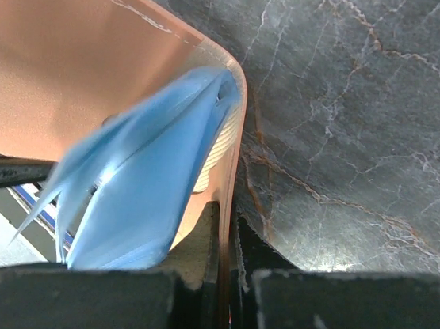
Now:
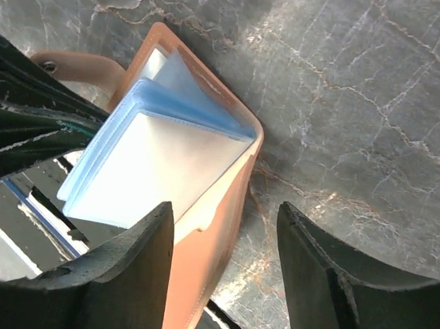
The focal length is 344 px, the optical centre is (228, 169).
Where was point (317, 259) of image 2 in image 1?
on the gripper
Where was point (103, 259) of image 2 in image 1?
on the gripper
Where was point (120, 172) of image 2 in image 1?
moved
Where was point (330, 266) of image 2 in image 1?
on the gripper
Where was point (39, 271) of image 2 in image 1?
[12, 227]
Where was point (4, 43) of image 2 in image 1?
moved
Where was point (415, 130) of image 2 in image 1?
out of view
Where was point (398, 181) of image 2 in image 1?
out of view
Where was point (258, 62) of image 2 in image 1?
out of view
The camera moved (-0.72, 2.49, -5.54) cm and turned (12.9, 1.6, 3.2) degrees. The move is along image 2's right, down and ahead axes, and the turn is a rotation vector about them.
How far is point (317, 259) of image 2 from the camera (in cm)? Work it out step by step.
Same point in image 1: it moves with the camera, so can't triangulate
Depth by eye ~ 8.5 cm
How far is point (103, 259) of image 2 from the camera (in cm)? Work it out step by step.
Same point in image 1: it moves with the camera, so can't triangulate
Depth by eye ~ 8.5 cm
